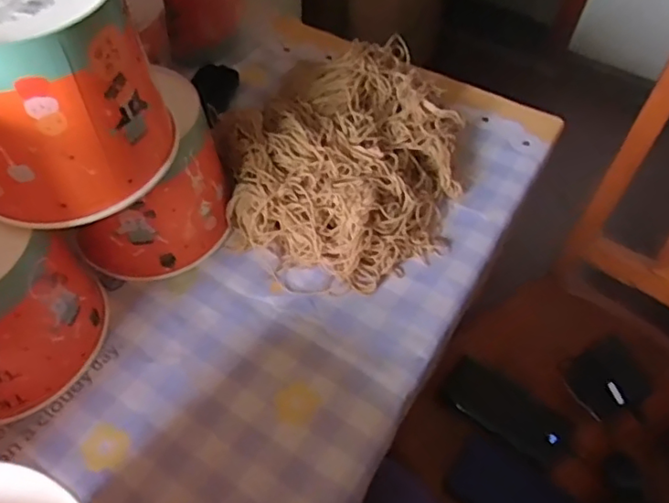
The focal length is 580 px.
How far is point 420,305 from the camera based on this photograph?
0.538 m

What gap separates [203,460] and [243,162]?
27.2cm

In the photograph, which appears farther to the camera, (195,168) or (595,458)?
(595,458)

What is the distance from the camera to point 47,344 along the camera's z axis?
443 mm

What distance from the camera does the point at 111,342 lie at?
503 mm

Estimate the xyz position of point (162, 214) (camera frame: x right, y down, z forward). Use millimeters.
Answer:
(-148, -32, 494)

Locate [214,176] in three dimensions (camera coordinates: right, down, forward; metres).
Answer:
(-0.112, -0.069, 0.532)

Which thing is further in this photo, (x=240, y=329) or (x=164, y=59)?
(x=164, y=59)

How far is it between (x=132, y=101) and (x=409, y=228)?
0.290m

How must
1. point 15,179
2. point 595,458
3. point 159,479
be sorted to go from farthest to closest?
1. point 595,458
2. point 159,479
3. point 15,179

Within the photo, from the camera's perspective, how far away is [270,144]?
0.562 meters

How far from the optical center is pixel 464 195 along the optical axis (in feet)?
1.964

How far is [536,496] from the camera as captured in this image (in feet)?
2.385

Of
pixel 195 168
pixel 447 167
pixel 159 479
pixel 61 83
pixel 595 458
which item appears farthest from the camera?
pixel 595 458

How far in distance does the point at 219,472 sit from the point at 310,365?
0.110m

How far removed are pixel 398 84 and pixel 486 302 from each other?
0.457 meters

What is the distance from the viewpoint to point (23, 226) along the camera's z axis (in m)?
0.404

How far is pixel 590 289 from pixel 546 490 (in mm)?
385

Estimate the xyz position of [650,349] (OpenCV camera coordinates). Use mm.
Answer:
(470, 145, 904)

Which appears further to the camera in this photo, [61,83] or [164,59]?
[164,59]

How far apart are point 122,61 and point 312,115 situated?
0.264m

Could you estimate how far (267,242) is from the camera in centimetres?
56.1

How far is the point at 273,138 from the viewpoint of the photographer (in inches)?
22.28
